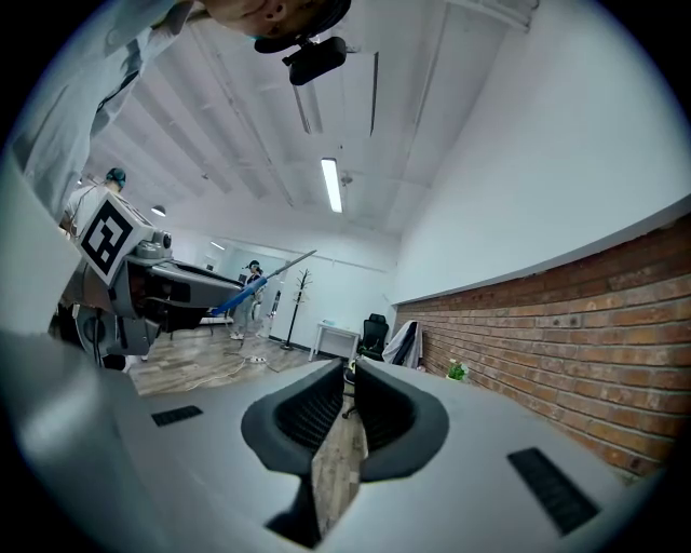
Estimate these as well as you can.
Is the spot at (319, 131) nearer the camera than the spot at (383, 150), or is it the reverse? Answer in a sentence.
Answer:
The spot at (319, 131) is nearer.
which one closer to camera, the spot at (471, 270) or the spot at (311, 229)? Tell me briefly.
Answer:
Going with the spot at (471, 270).
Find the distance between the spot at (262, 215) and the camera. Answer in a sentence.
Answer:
The depth is 427 cm.
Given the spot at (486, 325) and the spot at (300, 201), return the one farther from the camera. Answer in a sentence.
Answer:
The spot at (300, 201) sits farther back.
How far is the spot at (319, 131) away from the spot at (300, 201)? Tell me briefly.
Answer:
About 275 cm.
